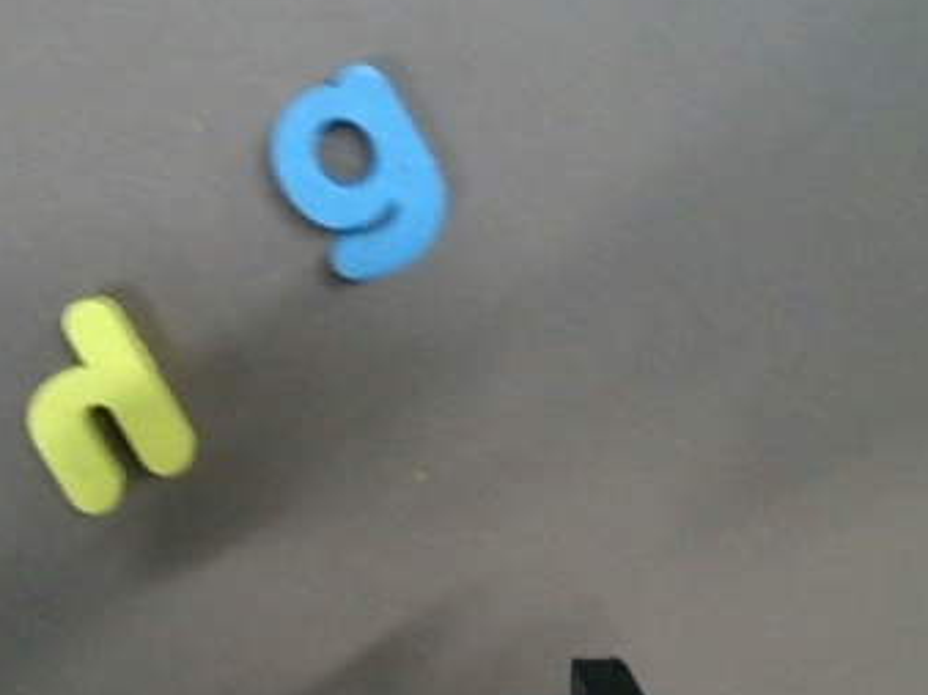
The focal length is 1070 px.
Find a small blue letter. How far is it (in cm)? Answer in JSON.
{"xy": [388, 215], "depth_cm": 18.1}
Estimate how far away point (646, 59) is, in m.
0.18
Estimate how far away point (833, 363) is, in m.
0.19
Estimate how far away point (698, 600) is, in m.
0.20
